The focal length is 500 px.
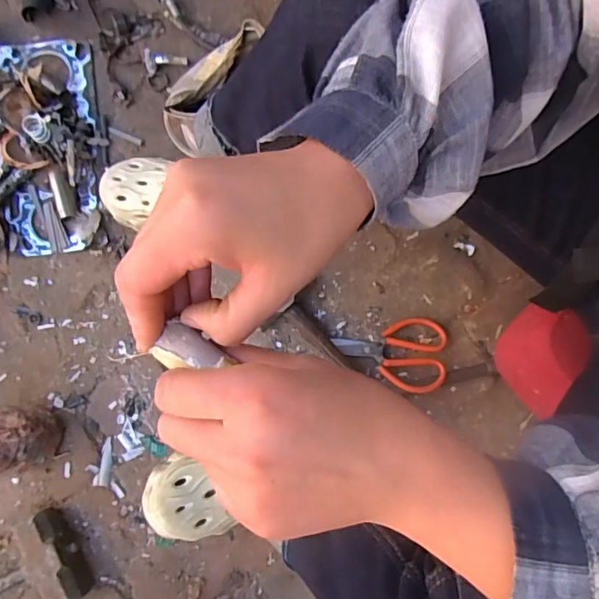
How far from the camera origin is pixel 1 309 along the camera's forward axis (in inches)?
29.84

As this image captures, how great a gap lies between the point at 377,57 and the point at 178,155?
1.931 feet

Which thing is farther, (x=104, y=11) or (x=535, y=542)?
(x=104, y=11)

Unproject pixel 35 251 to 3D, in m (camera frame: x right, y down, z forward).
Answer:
(-0.383, -0.068, 0.772)

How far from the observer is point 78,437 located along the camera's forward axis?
2.411 feet

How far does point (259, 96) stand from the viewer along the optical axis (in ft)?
1.479

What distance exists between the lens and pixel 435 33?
9.59 inches

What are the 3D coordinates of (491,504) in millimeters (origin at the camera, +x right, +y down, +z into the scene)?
(88, 93, 217)

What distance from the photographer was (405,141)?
249mm

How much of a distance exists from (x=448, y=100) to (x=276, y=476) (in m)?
0.209

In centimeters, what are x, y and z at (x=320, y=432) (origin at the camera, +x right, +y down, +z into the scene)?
(1.0, 5.7, 20.9)

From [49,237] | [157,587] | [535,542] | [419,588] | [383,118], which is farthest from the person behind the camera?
[49,237]

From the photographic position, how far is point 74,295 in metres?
0.769

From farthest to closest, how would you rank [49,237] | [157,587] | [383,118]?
[49,237], [157,587], [383,118]

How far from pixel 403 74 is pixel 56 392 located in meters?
0.683

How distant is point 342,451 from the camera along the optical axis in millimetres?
212

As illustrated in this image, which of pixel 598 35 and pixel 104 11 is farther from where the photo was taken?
pixel 104 11

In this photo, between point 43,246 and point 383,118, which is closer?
point 383,118

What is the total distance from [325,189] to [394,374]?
54.9 cm

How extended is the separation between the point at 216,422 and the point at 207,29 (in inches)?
30.04

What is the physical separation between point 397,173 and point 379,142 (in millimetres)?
19

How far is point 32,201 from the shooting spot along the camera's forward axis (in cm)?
77.8

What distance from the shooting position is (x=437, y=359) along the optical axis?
75.9cm
